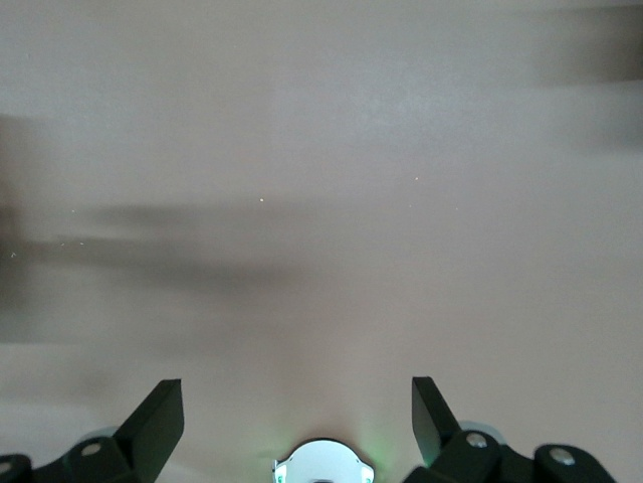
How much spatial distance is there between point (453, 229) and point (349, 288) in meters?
0.196

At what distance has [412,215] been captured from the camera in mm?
625

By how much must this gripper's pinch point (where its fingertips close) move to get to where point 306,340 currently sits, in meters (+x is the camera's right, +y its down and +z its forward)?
(-0.019, 0.111, 0.520)

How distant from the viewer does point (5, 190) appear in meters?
0.629

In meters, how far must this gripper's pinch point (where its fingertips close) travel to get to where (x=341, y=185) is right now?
0.478

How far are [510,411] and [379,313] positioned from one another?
31.5cm

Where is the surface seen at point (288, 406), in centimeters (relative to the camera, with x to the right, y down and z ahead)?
(-6.5, 30.1, 71.7)

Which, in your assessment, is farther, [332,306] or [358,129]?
[332,306]

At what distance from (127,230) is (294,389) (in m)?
0.403

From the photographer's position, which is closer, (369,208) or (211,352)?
(369,208)

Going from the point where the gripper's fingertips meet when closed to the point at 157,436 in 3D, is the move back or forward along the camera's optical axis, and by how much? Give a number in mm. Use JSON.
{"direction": "back", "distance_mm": 38}

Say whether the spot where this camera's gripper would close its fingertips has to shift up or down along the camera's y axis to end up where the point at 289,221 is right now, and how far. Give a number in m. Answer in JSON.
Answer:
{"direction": "up", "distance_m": 0.094}

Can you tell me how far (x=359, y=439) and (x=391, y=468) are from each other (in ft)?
0.303

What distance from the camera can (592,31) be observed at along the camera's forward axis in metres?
0.555

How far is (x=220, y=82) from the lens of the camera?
582mm

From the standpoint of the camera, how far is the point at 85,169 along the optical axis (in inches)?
24.32

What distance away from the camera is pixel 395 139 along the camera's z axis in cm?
59.7

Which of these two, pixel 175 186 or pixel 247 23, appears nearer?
pixel 247 23

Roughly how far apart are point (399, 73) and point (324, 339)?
0.447 m

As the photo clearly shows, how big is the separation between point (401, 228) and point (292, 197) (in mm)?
182

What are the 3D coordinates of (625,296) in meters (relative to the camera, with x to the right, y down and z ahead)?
(0.508, 0.090, 0.649)

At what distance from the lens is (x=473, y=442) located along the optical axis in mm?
103

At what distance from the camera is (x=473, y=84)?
57.5 centimetres

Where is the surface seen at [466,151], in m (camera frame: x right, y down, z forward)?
(0.220, -0.142, 0.599)

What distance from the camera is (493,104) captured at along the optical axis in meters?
0.581
